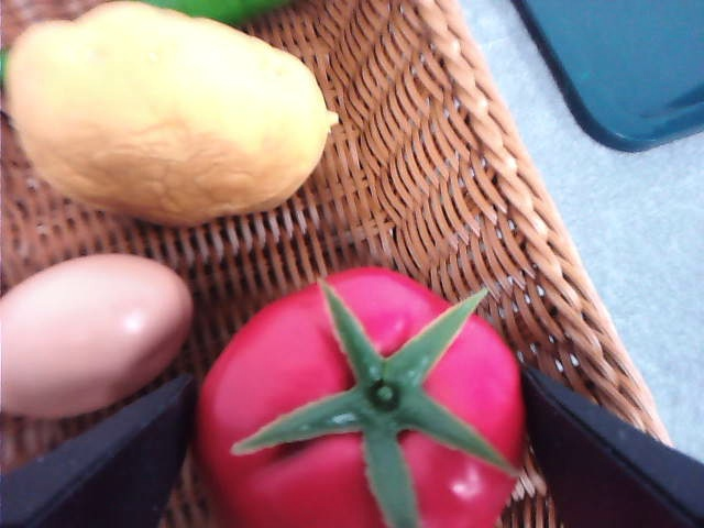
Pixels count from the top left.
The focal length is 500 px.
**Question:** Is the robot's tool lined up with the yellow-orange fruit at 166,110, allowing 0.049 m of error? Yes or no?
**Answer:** no

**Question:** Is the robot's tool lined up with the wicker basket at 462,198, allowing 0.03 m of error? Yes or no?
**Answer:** no

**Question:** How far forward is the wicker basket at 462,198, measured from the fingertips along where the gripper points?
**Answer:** ~0.051 m

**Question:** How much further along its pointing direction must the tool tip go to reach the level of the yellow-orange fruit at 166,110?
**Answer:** ~0.039 m

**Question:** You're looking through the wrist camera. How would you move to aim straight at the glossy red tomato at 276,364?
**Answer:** 0.019 m left, 0.014 m up

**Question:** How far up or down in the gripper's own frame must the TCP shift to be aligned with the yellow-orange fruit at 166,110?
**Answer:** 0.062 m up

